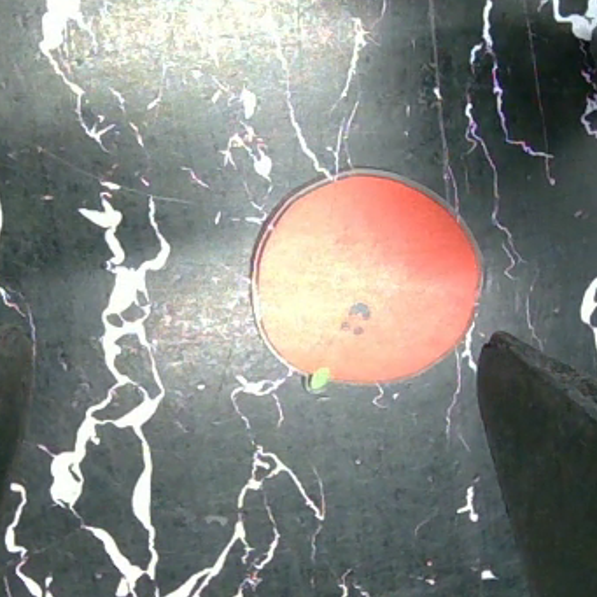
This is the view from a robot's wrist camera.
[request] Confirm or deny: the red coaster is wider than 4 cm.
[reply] Yes
